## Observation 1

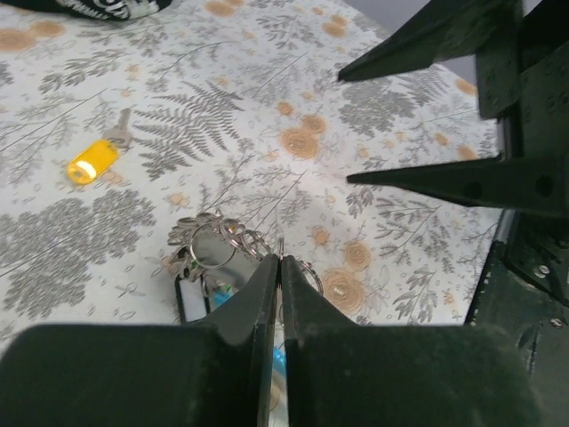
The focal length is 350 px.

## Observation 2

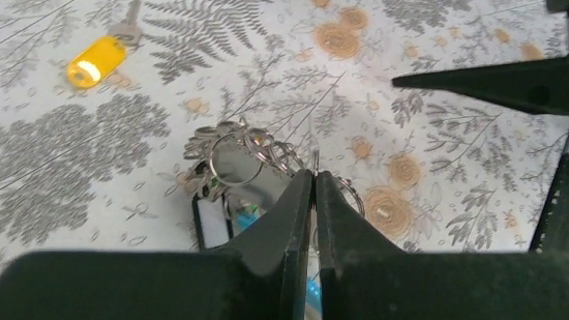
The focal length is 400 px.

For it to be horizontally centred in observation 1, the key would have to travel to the right.
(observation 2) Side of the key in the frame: left.
